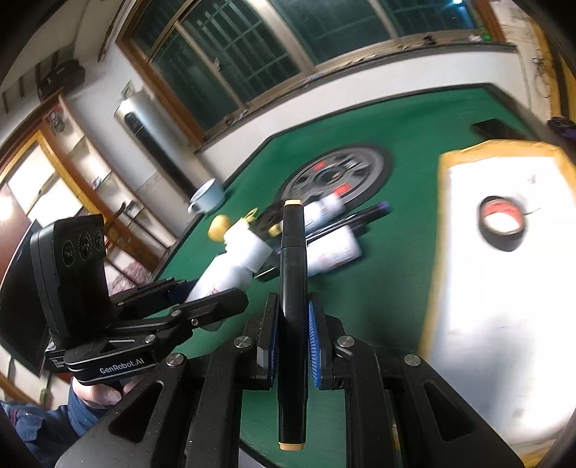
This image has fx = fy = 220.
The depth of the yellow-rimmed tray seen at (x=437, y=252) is 17.8 cm.
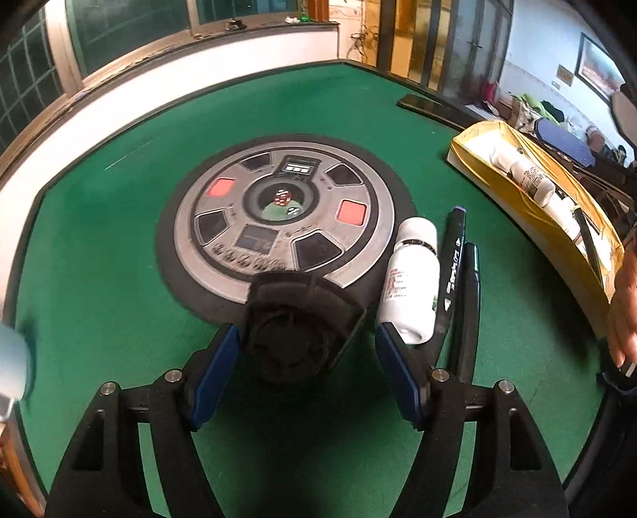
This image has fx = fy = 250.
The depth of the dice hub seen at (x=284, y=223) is 18.8 cm.
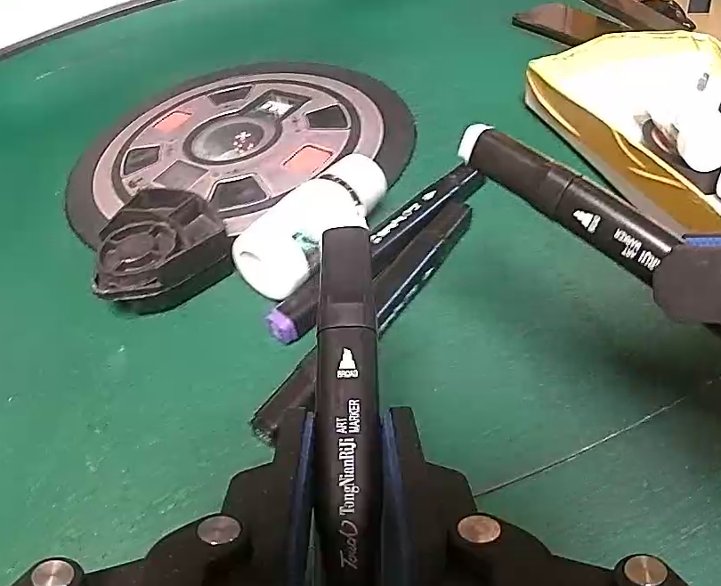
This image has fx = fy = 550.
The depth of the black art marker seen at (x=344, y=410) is 11.5 cm.
